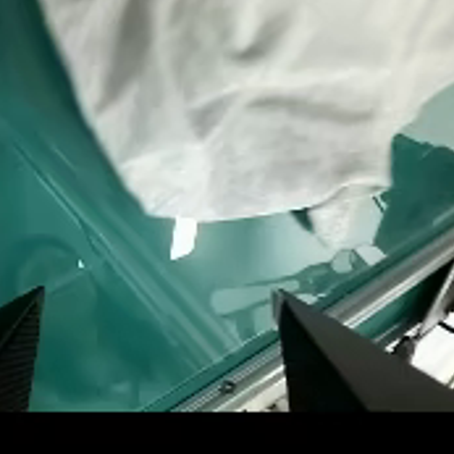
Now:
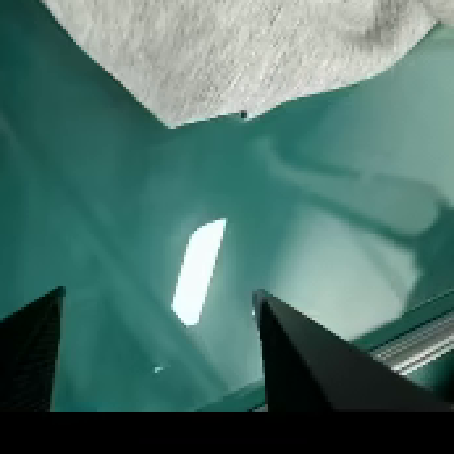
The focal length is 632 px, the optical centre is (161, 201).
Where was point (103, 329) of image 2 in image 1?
[97, 355]
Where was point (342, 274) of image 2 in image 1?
[294, 265]
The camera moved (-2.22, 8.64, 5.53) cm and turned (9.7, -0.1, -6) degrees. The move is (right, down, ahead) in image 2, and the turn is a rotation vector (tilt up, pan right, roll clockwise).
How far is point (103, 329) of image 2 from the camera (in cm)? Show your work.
Match in image 1: (97, 355)
Lens distortion: small
Corrected for the turn = (97, 355) rotated by (-9.7, 0.1, 6) degrees = (72, 466)
Parallax in y = 466 - 329 = 137 px
Pixels from centre = 466 - 201 = 265 px
Depth = (focal length · move down - pixels from centre · move ahead) / parallax = (632 · 8.64 - 265 · 5.53) / 137 = (5460.48 - 1465.45) / 137 = 3995.03 / 137 = 29.2 cm
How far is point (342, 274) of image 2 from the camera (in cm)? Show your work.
Match in image 1: (294, 265)
Lens distortion: small
Corrected for the turn = (294, 265) rotated by (-9.7, 0.1, 6) degrees = (286, 390)
Parallax in y = 390 - 274 = 116 px
Pixels from centre = 390 - 201 = 189 px
Depth = (focal length · move down - pixels from centre · move ahead) / parallax = (632 · 8.64 - 189 · 5.53) / 116 = (5460.48 - 1045.17) / 116 = 4415.31 / 116 = 38.1 cm
